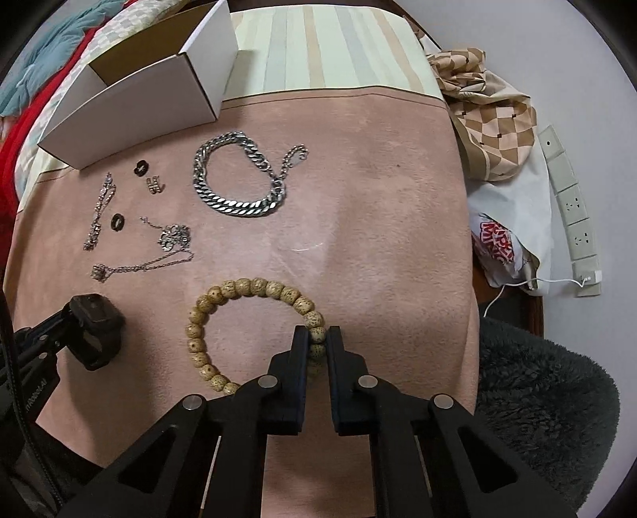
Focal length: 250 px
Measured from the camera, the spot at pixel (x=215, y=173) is 143 millimetres away.
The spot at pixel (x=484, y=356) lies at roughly 162 millimetres from the camera.
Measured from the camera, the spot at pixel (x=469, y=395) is 131 millimetres away.
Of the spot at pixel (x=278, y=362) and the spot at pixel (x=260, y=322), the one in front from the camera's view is the spot at pixel (x=278, y=362).
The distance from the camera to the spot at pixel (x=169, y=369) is 125 millimetres.
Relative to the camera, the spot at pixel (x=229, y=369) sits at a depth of 126 millimetres.
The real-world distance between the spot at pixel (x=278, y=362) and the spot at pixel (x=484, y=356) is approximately 174 millimetres.
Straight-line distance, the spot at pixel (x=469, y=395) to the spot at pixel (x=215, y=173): 231 millimetres.
